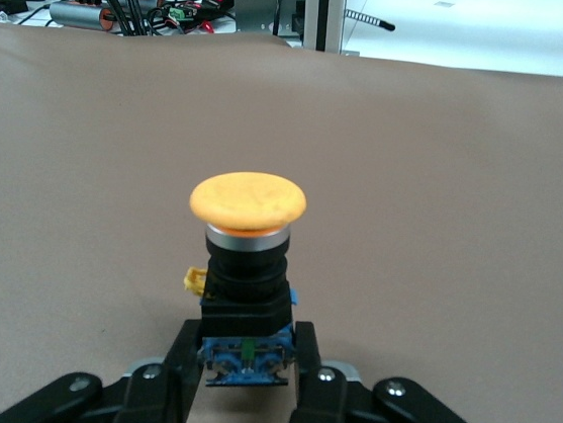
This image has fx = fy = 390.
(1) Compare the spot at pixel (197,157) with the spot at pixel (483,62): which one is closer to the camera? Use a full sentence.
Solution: Out of the spot at pixel (197,157) and the spot at pixel (483,62), closest to the camera is the spot at pixel (197,157).
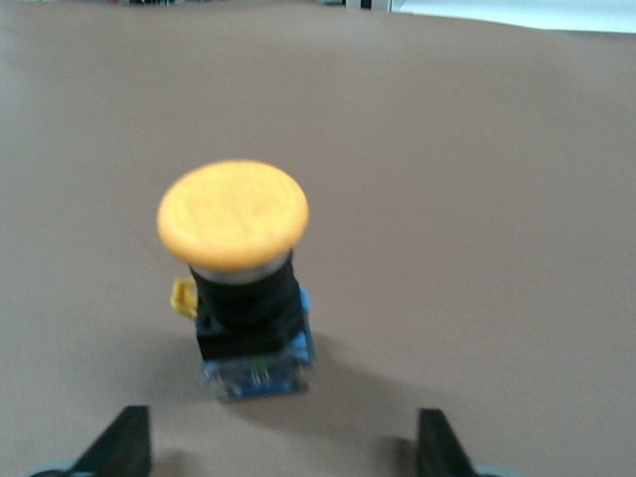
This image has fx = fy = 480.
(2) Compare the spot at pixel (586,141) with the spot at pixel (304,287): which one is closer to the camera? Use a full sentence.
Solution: Out of the spot at pixel (586,141) and the spot at pixel (304,287), closest to the camera is the spot at pixel (304,287).
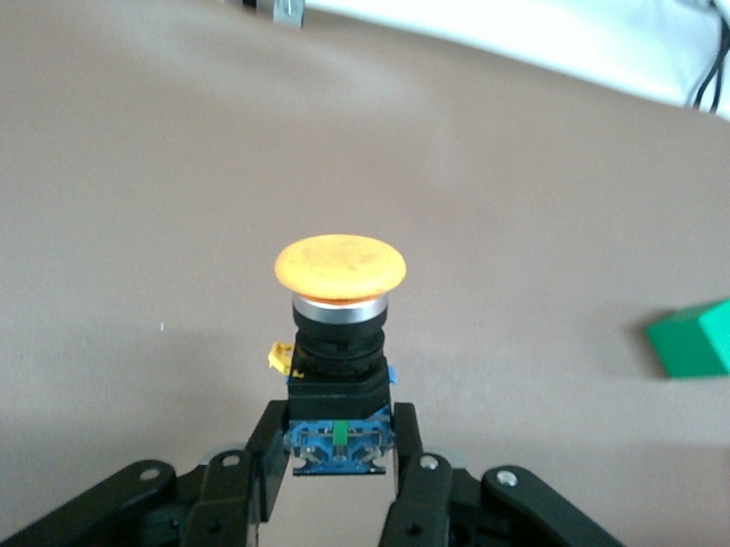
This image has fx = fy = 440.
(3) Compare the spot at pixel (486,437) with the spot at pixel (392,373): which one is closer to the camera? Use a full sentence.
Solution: Out of the spot at pixel (486,437) and the spot at pixel (392,373), closest to the camera is the spot at pixel (392,373).
